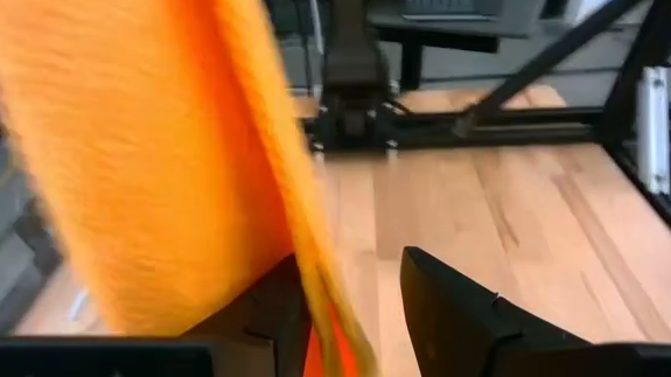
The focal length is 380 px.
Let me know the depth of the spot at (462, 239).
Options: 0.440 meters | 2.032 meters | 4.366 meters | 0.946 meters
0.440 meters
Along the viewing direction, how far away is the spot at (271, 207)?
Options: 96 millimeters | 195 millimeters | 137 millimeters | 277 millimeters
96 millimeters
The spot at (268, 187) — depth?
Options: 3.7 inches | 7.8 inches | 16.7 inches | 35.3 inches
3.7 inches
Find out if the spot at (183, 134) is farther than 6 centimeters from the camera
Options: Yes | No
Yes
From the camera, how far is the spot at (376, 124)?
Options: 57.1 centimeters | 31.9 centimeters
57.1 centimeters
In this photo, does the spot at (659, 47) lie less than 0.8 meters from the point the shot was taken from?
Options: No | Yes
Yes
